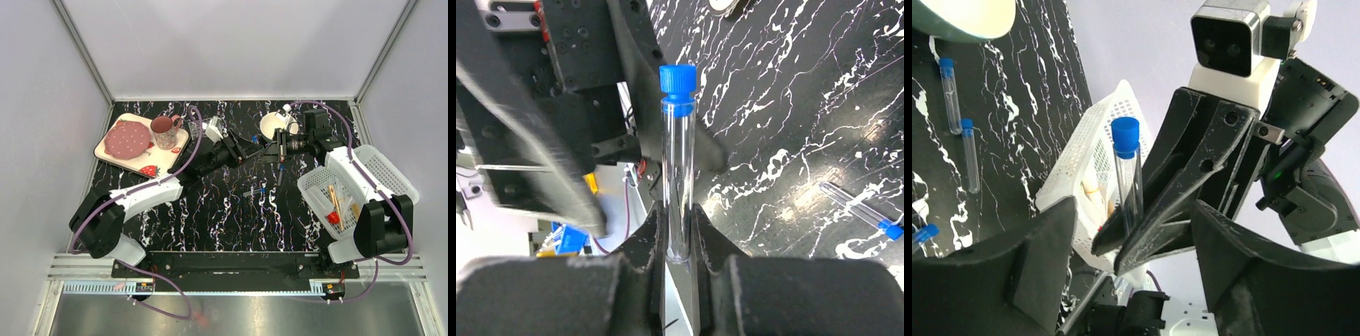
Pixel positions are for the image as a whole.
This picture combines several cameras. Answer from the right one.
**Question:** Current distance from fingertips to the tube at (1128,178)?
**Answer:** approx. 21 millimeters

